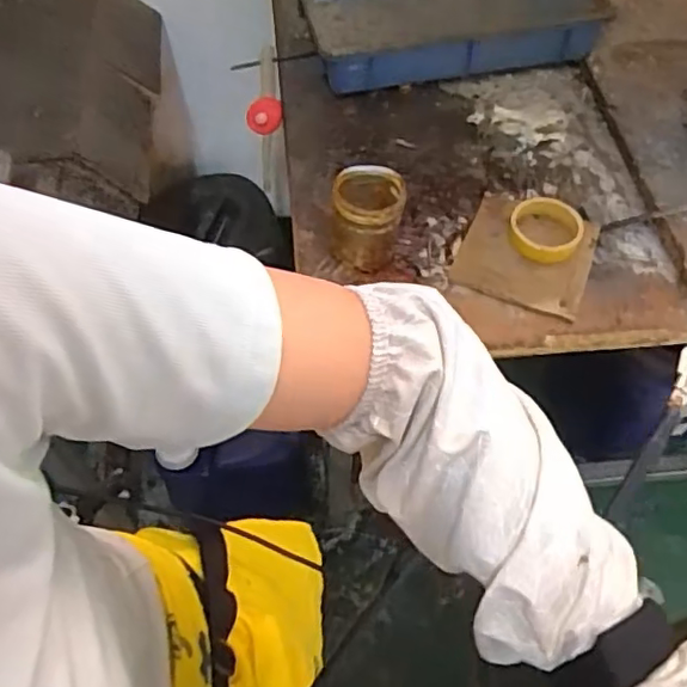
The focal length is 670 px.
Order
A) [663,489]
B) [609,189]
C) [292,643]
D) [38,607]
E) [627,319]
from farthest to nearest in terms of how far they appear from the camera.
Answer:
1. [663,489]
2. [609,189]
3. [627,319]
4. [292,643]
5. [38,607]

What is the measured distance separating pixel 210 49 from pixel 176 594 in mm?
1133

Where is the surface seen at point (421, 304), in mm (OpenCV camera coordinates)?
(37, -19, 320)

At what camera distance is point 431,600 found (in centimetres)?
145.0

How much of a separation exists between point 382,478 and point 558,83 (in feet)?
3.04

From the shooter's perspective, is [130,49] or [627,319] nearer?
[627,319]

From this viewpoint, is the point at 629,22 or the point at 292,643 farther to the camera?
the point at 629,22

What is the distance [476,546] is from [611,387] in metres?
1.13

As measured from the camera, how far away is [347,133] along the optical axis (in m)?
0.98

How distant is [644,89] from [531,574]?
988 mm

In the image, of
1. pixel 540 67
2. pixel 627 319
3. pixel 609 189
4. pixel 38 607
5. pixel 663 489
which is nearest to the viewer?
pixel 38 607

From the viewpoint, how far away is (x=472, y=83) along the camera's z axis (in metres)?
1.03

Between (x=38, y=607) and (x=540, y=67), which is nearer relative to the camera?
(x=38, y=607)

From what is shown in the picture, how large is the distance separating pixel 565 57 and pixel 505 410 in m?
0.91

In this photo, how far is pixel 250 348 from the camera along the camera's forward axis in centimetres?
25.6

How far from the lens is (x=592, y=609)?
295 mm

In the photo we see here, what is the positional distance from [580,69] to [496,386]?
0.93m

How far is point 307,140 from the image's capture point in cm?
96.5

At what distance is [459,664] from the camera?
4.503ft

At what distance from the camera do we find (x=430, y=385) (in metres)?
0.31

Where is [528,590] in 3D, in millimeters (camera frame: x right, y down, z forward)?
(80, 106, 296)

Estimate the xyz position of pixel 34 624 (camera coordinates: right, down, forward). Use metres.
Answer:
(-0.094, 0.085, 0.207)

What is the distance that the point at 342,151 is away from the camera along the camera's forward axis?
956mm
